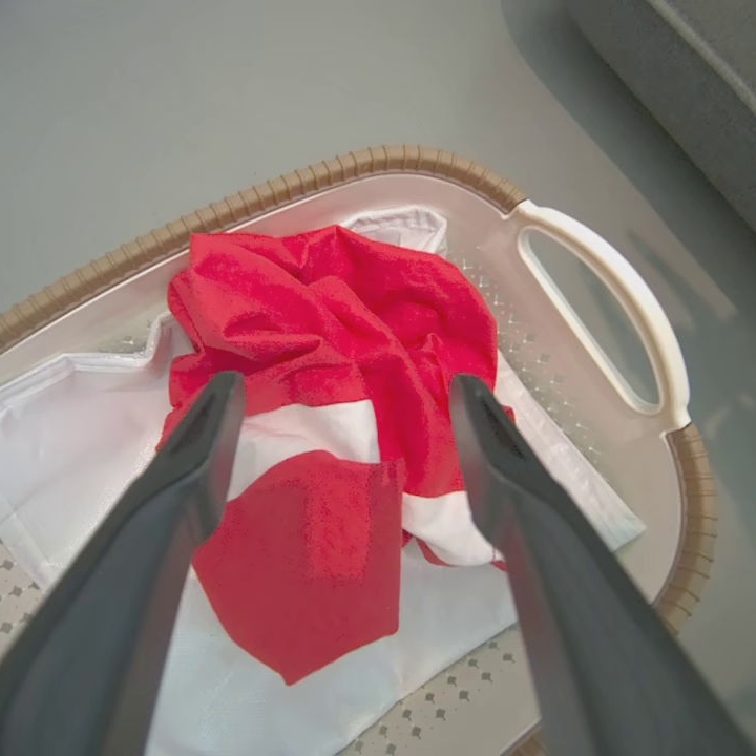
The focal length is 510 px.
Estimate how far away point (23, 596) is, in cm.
23.2
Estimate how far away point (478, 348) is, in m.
0.246
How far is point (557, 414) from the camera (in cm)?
26.3
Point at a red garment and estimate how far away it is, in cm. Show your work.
Position in the image: (348, 318)
Opposite edges: (322, 665), (335, 227)
Apparent size = sqrt((335 - 322)**2 + (665 - 227)**2) = 438 px
Real size ~ 18.2 cm
Distance from the camera = focal length * real size / apparent size = 510 * 18.2 / 438 = 21.2 cm
